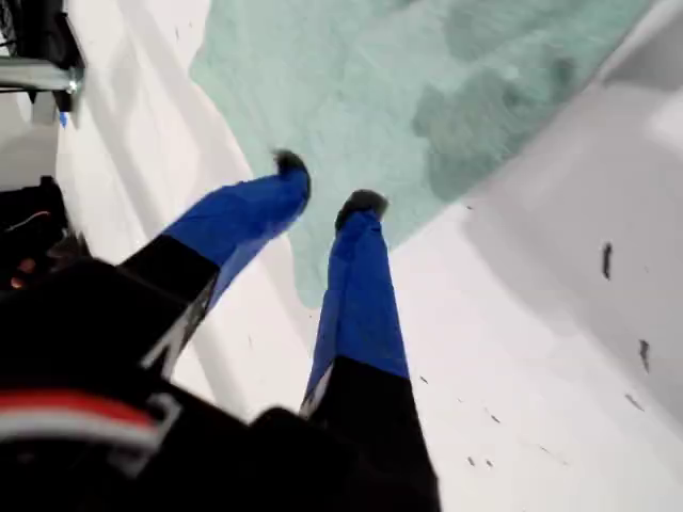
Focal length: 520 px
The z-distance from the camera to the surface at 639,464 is 200 mm.
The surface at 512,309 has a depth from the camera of 234 mm.
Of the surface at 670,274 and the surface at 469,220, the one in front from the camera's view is the surface at 670,274.
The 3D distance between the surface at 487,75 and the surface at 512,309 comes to 102 mm.
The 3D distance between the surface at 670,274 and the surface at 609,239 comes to 23 mm.
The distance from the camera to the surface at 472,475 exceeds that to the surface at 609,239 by 82 mm.
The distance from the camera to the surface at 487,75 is 219 mm.
